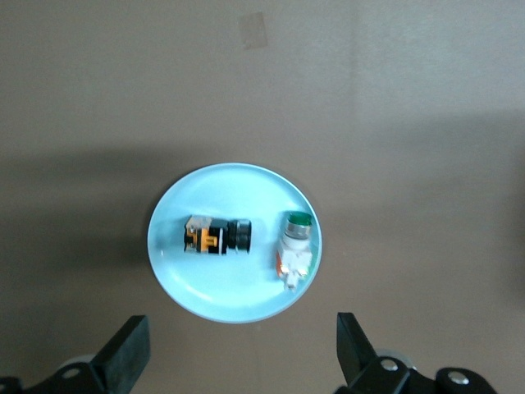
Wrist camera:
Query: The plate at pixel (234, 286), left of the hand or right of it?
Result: left
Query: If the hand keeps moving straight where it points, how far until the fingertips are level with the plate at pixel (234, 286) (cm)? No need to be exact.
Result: 20 cm
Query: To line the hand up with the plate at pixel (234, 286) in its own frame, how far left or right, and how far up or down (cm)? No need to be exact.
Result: 3 cm left, then 6 cm down
